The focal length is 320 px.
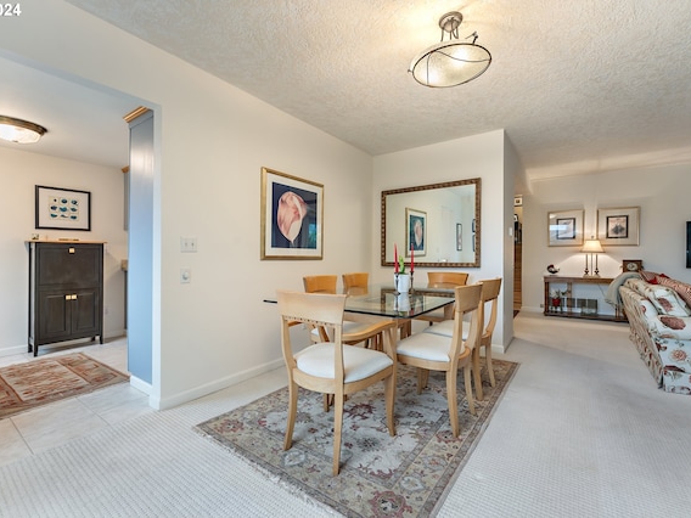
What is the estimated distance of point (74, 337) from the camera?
3.95 meters

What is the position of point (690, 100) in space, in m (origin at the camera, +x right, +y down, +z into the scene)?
(3.16, -1.45, 2.79)

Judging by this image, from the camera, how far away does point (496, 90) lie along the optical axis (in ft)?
8.87

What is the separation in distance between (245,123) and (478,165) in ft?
8.56

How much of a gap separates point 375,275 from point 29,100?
387 cm

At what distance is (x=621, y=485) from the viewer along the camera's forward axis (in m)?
1.44

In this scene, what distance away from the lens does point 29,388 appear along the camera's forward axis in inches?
107

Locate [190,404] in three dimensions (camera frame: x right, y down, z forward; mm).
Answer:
(-1139, 1071, 2373)

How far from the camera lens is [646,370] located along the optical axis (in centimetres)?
294

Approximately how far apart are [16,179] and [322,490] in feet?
16.1

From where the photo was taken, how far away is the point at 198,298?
2.51 metres

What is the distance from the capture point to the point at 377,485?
1.48 meters

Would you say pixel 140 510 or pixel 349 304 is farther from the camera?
pixel 349 304

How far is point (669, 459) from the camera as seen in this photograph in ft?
5.33

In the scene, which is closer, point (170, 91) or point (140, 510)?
point (140, 510)

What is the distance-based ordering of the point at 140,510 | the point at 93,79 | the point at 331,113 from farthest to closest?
the point at 331,113, the point at 93,79, the point at 140,510

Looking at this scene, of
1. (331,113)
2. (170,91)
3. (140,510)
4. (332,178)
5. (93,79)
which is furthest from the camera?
(332,178)

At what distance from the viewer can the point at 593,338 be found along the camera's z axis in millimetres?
4091

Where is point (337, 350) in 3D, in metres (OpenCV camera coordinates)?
(-0.04, 0.45, 1.54)

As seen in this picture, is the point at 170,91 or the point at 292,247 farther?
the point at 292,247

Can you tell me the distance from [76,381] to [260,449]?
2.18 m

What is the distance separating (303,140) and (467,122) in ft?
5.81

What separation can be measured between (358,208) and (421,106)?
159 centimetres
